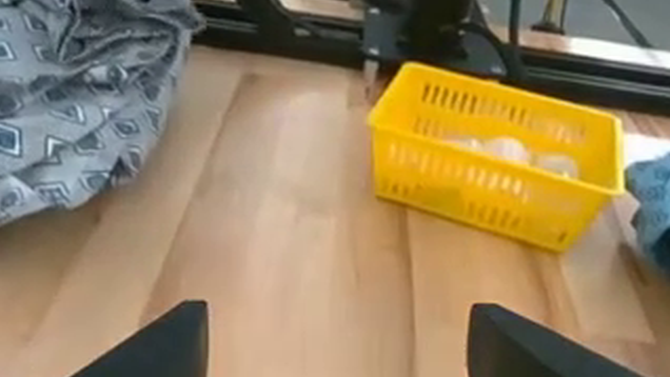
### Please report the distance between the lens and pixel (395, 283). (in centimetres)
~38.7 cm

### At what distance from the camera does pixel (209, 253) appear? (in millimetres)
~381 mm

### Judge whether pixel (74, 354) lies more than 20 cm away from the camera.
yes

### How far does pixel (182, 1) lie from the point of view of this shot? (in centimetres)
~42.8 cm

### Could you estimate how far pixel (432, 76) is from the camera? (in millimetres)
~504 mm

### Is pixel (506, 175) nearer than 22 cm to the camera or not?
no

